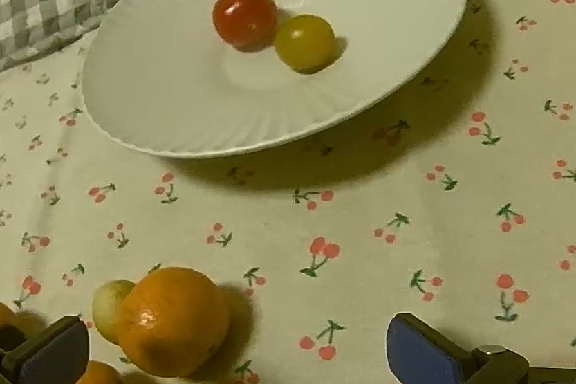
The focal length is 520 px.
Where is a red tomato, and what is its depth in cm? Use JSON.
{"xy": [244, 17], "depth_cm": 27.0}
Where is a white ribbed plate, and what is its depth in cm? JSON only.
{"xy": [163, 86], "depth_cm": 27.5}
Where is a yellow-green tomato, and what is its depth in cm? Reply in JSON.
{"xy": [305, 39], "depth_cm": 24.6}
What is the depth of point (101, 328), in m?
0.204
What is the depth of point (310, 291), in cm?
19.4
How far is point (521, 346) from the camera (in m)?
0.150
